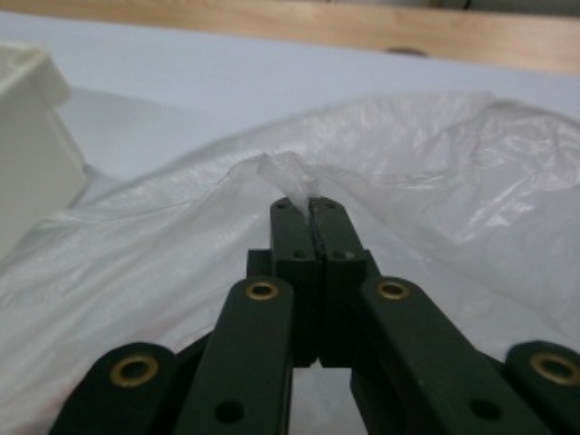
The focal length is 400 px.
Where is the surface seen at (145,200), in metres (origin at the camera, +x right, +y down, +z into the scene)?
(-0.085, -0.010, 0.230)

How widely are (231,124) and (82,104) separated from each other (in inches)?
5.38

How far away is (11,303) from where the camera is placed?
0.634 feet

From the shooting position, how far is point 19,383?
0.173 m

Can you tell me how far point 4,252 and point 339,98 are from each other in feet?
0.701

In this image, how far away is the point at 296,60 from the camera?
29.3 centimetres

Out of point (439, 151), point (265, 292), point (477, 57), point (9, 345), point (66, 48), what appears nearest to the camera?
point (265, 292)

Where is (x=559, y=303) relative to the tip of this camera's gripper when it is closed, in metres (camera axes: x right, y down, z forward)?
(0.105, 0.029, 0.053)

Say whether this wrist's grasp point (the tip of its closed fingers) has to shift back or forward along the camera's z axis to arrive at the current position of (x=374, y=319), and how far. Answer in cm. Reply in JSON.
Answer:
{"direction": "back", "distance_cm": 4.5}

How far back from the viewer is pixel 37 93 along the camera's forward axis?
19.1 centimetres

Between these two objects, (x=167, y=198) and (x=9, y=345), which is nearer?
(x=9, y=345)

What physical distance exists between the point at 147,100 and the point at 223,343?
0.905 ft

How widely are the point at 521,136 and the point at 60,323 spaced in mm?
255

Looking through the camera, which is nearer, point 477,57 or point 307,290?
point 307,290

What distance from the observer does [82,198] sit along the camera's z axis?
24.0 cm

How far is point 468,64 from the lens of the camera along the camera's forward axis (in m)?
0.258

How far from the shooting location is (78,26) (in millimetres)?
398

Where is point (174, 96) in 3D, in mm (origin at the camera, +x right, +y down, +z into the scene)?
(-86, -90, 292)

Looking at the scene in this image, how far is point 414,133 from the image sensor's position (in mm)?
230

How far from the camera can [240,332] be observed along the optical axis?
0.205 feet

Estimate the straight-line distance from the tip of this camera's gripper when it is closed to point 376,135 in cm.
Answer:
14.0

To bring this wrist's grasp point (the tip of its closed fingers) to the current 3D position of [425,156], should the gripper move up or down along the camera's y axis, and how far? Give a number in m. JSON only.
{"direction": "up", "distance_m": 0.040}

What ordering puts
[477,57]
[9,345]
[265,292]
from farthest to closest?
[477,57] → [9,345] → [265,292]

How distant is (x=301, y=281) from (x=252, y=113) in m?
0.204

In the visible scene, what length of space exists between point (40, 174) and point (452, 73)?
0.830 ft

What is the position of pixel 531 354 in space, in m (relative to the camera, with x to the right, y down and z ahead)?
(0.037, 0.021, 0.061)

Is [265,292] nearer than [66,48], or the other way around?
[265,292]
